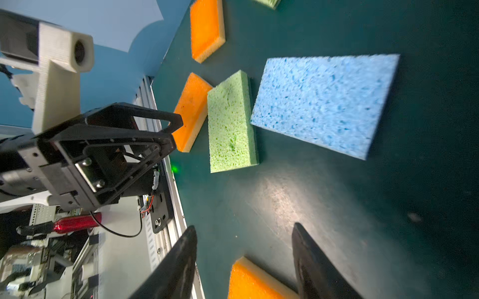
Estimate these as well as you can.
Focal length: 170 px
Would sliding the orange sponge at (208, 38) a little rightward in the image bring it nearer to the blue sponge at (321, 98)?
yes
If this image were mirrored left-to-right, would the blue sponge at (321, 98) then be to the left or right of the green sponge at (230, 129)?
left
